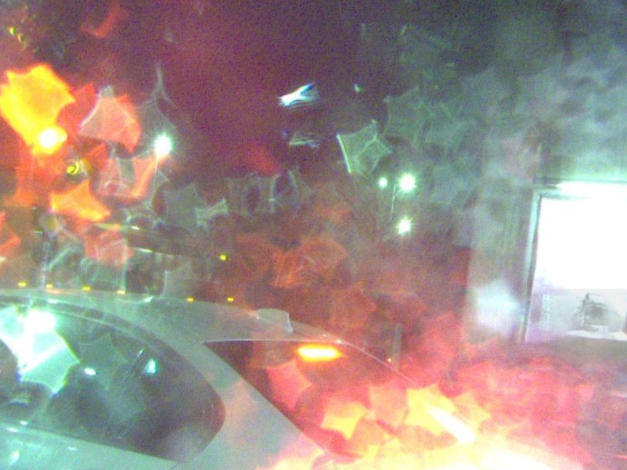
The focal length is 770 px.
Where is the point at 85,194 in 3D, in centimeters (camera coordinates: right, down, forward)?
(-370, -62, 1256)

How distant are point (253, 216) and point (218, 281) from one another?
712 centimetres

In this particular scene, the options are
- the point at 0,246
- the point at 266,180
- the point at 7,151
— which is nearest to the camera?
the point at 0,246

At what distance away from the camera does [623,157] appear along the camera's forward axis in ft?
34.8

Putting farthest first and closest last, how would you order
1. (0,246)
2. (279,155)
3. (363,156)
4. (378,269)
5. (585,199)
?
1. (363,156)
2. (279,155)
3. (0,246)
4. (378,269)
5. (585,199)

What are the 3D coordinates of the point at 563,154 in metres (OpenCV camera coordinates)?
(3.50, -1.07, 10.97)

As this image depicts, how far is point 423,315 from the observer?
47.6ft

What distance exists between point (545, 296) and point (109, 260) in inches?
885

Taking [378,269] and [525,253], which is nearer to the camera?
[525,253]

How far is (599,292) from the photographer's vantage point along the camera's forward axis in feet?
34.2

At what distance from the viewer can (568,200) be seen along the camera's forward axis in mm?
10744

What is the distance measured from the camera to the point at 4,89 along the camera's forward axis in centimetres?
6370

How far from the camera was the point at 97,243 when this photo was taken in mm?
29512

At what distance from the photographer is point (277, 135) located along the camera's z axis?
102 feet

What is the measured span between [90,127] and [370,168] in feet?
107

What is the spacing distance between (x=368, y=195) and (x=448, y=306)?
24.0 meters

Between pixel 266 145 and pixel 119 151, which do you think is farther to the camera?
pixel 119 151

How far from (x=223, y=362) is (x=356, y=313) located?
7.89 m

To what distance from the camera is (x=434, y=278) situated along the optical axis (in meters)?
16.0

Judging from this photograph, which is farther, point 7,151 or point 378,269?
point 7,151

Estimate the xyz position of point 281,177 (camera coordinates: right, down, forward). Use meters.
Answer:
(-1.22, -2.05, 29.38)

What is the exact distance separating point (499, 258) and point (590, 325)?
5.18 feet

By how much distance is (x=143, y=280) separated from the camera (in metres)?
31.8
